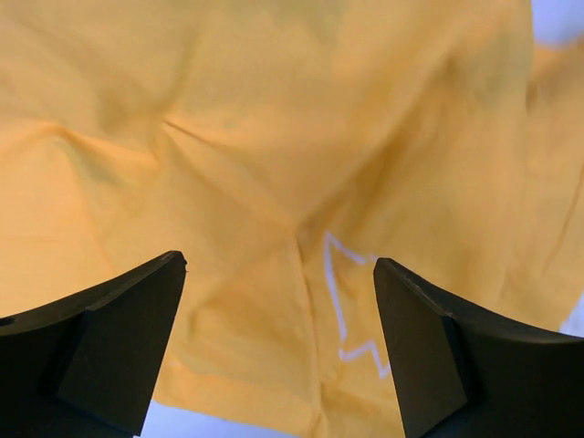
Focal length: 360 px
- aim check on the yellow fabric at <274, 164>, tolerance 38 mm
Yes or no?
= no
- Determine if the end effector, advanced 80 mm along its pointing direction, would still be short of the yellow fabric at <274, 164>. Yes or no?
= yes
